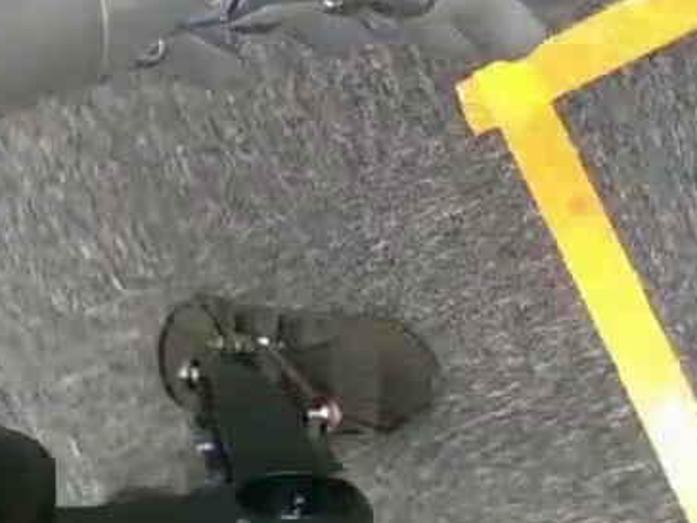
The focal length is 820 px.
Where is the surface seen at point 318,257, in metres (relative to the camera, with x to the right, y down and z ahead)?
(-0.015, -0.002, 0.436)

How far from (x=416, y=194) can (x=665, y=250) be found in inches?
4.87

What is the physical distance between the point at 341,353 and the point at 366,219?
7.0 cm

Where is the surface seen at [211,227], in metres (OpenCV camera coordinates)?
(-0.074, -0.019, 0.450)

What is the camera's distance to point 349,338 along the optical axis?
0.416 meters

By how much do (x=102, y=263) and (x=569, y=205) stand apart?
0.260 metres

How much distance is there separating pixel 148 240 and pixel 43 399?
11.6cm

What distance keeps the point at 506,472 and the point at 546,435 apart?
2.9 centimetres

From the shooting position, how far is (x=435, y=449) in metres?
0.430

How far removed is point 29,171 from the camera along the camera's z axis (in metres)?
0.478

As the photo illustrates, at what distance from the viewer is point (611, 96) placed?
1.258 feet

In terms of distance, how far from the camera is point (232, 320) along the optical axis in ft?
1.435

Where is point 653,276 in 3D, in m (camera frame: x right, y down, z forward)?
(0.146, 0.007, 0.389)

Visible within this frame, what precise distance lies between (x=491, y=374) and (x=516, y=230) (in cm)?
7.5

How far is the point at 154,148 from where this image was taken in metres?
0.454

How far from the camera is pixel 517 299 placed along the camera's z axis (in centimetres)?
41.0

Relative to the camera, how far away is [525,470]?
419 mm

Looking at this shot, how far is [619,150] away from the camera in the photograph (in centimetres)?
38.6
